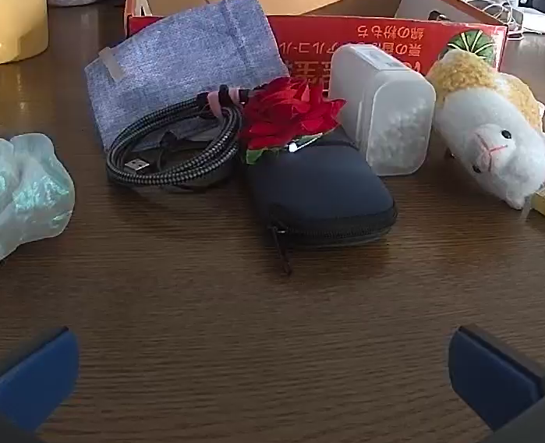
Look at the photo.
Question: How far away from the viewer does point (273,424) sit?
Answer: Approx. 20.7 cm.

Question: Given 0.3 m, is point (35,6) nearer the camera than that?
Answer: No.

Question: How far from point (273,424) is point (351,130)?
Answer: Approx. 21.1 cm.

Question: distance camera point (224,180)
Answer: Approx. 35.1 cm.

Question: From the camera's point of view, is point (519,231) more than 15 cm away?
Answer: Yes.

